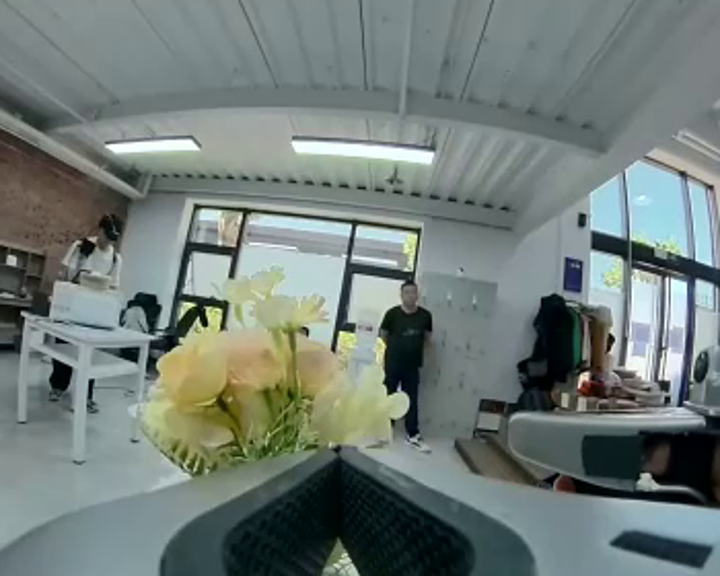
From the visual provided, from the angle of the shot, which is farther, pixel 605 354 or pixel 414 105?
pixel 605 354

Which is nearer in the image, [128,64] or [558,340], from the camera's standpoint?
[128,64]

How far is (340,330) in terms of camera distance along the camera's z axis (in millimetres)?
4031

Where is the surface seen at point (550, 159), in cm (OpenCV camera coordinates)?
(179.1, -120.3, 260.7)

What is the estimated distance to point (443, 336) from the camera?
131.08 inches

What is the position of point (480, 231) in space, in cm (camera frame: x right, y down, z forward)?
(157.2, -74.0, 394.3)

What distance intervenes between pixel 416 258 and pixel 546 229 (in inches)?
71.72

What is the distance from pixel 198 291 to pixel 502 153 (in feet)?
13.434

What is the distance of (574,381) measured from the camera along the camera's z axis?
322.4 cm

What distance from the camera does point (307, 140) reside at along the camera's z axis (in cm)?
234.9

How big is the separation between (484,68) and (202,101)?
7.163 ft

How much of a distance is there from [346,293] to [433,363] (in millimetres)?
1476

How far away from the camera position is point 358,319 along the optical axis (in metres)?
4.040

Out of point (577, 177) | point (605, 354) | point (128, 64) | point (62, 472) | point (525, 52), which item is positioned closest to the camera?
point (62, 472)

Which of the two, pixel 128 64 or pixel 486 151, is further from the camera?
pixel 486 151

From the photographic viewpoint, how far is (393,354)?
291.0cm

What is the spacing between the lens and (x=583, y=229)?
3.875 metres

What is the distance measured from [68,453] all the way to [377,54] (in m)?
3.240

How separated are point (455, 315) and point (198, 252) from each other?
358.2 cm

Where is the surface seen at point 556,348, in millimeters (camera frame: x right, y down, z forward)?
(2290, 683, 3301)

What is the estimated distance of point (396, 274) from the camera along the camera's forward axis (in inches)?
162.99

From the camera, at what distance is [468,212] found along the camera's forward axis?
3906 mm

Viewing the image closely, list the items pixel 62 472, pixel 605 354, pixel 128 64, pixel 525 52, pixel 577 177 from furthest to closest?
pixel 605 354 > pixel 577 177 > pixel 128 64 > pixel 525 52 > pixel 62 472
